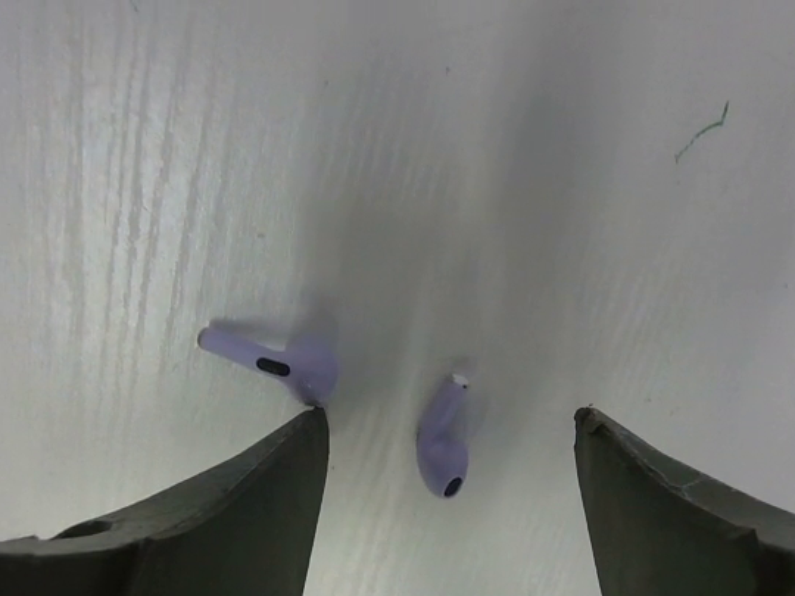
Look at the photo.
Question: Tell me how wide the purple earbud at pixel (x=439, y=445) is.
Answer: About 0.5 inches.

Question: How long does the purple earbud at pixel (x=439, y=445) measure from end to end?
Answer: About 1.2 inches.

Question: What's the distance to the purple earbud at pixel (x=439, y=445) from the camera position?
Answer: About 6.0 inches.

